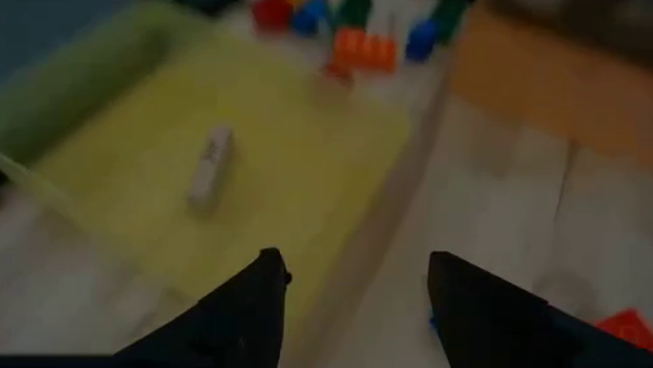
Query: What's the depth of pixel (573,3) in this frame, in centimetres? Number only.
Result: 49.4
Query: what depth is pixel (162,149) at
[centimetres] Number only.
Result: 35.3
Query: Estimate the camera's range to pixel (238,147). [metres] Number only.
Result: 0.363
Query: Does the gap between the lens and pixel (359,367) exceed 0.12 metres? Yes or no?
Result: Yes
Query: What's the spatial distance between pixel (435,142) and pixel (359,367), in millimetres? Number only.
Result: 216
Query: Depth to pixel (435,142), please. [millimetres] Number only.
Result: 394
